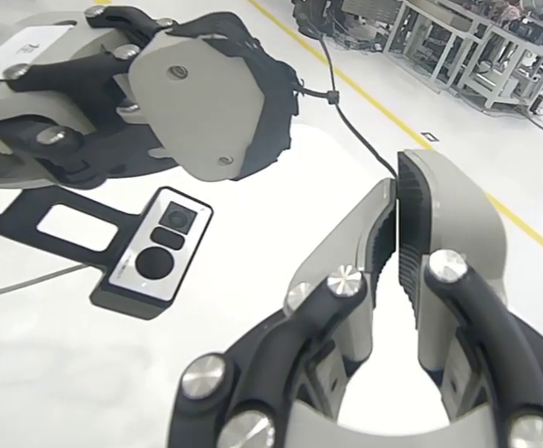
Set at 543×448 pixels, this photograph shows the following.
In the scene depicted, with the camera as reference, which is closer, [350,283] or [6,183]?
[350,283]

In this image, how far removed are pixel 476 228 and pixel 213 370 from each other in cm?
6.4

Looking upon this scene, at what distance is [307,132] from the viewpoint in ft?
2.48

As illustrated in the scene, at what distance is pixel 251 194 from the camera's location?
0.58 m

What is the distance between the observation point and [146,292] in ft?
0.78

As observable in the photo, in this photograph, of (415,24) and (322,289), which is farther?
(415,24)

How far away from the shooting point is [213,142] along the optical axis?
6.12 inches

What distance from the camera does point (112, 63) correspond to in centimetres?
14.3

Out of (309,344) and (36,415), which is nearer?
(309,344)

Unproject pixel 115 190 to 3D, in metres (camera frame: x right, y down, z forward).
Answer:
(-0.169, -0.045, 0.521)

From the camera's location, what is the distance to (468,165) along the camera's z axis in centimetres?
237.2

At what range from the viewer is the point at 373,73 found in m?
3.27

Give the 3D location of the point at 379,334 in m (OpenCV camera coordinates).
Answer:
(0.124, 0.126, 0.438)

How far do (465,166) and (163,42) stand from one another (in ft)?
8.64

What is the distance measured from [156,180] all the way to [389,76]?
131.04 inches

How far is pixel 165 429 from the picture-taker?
347 millimetres

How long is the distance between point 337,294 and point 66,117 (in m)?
0.12

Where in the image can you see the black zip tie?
[332, 96]
